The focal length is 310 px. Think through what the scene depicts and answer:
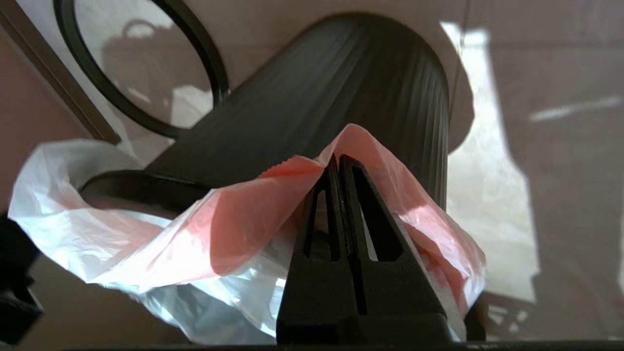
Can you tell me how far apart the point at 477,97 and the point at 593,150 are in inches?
5.09

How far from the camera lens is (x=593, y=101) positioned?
11.34 inches

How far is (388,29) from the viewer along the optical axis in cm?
28.5

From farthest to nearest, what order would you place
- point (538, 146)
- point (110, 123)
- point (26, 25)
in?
1. point (110, 123)
2. point (26, 25)
3. point (538, 146)

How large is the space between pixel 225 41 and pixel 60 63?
0.354 meters

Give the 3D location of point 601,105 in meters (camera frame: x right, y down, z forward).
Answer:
(0.265, -0.067, 0.287)

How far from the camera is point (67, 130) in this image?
555 mm

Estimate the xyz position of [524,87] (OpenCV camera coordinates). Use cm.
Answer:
(20.2, -8.6, 29.9)

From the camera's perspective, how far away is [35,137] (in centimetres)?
51.2

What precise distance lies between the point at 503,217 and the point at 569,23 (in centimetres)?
25.2

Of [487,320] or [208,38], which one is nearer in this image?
[208,38]

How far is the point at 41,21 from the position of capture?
478mm

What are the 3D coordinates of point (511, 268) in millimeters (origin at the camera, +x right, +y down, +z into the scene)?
(311, 143, 492)

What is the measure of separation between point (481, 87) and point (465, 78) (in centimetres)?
1.9

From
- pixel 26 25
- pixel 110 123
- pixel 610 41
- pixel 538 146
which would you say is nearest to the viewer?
pixel 610 41

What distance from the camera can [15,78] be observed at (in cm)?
47.8

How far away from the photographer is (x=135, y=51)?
0.455 m

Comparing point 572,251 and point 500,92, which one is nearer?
point 500,92

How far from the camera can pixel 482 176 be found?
0.390 m

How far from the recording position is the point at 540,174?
360mm

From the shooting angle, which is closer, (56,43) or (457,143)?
(457,143)

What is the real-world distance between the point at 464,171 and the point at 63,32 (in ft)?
1.957

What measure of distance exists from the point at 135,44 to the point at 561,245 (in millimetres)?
654
